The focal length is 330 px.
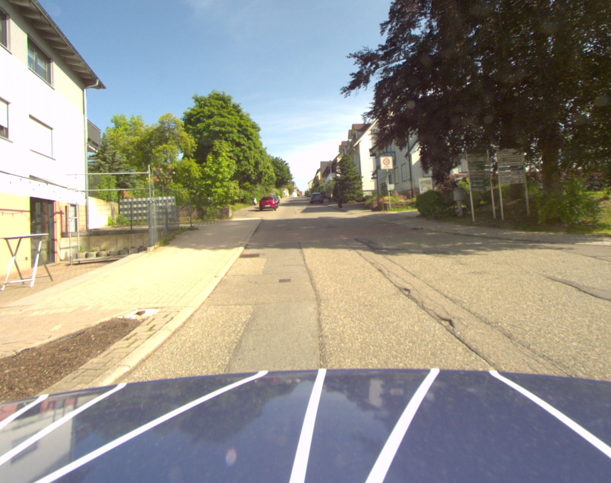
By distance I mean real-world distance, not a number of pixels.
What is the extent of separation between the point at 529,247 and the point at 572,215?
115 inches

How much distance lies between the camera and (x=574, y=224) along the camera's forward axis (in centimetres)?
1064

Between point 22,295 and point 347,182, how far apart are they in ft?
118

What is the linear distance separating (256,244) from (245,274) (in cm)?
435

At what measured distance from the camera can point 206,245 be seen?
11.7 meters

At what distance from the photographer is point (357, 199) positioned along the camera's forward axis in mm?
41237

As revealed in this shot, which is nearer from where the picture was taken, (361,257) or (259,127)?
(361,257)

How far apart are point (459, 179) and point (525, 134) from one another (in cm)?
1625

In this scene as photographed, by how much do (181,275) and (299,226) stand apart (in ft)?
32.9

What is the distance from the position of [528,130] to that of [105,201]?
20.7 meters

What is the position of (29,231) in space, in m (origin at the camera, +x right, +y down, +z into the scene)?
(-9.30, -0.37, 11.81)

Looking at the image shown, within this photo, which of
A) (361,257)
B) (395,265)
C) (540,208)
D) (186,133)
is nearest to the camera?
(395,265)

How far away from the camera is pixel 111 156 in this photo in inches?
824

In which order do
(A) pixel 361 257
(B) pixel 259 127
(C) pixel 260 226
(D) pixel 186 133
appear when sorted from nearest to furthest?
(A) pixel 361 257
(C) pixel 260 226
(D) pixel 186 133
(B) pixel 259 127

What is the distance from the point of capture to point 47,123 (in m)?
12.9

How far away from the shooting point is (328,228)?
15.4 m

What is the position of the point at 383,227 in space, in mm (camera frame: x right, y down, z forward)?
(3508, -625, 14728)

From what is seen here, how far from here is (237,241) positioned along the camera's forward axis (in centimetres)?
1251

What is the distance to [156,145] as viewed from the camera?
24.2 metres

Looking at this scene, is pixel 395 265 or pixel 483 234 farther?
pixel 483 234

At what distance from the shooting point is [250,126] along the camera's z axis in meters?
29.6

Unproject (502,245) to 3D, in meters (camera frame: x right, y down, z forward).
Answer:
(5.68, 0.11, 9.36)

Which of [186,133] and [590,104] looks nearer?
[590,104]
